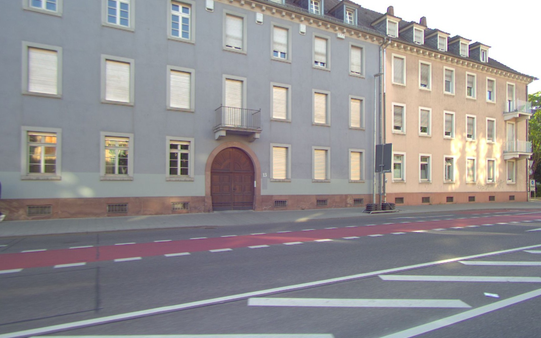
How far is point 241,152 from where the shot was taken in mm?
18133

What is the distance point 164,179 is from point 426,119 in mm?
20047

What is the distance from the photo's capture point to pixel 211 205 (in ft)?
56.6

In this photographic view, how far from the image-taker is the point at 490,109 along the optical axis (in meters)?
29.1

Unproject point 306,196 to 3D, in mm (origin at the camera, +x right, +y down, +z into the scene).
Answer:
(2149, 1610, 19757)

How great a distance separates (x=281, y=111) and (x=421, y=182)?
12.8 metres

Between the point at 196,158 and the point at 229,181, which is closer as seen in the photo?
the point at 196,158

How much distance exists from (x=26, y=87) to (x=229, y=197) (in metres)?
10.2

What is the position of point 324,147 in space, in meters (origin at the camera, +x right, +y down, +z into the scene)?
(3.43, -1.31, 20.70)

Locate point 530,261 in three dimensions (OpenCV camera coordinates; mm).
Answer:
(4791, 1639, 6000)

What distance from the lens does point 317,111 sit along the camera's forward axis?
67.3 feet

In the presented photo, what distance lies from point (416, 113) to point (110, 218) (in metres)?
21.8

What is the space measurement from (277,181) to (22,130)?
12.3 m

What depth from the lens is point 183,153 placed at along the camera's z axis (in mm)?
20161

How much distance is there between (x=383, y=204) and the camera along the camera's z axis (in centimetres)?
1901

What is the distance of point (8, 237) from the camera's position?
912cm

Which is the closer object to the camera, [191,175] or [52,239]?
[52,239]

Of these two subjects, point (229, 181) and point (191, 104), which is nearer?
point (191, 104)

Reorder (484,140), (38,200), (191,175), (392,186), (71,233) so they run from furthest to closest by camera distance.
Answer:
1. (484,140)
2. (392,186)
3. (191,175)
4. (38,200)
5. (71,233)

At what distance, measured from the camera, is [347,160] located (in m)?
21.4

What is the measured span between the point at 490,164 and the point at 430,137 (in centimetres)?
824

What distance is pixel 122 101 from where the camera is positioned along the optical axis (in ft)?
49.4

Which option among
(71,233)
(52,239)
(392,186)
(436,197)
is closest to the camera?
(52,239)
